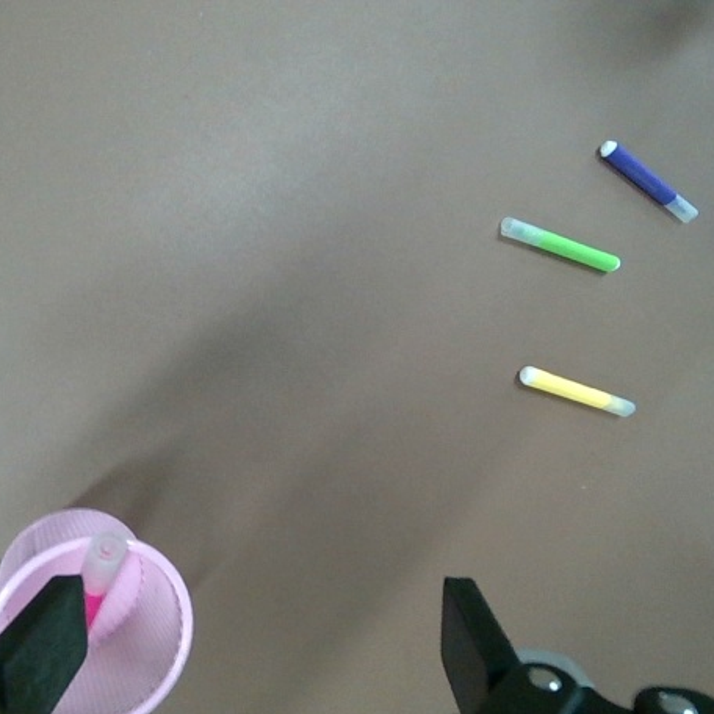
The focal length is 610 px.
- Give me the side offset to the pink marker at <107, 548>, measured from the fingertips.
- left by 74 mm
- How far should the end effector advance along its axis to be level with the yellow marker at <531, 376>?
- approx. 340 mm
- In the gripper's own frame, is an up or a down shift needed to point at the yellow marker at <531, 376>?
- up
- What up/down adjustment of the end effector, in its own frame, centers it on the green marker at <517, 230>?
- up by 157 mm
